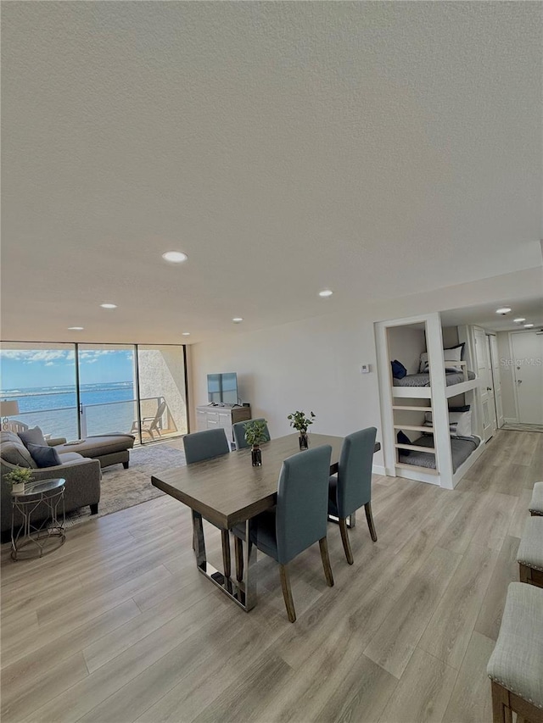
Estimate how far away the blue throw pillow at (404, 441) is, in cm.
407.4
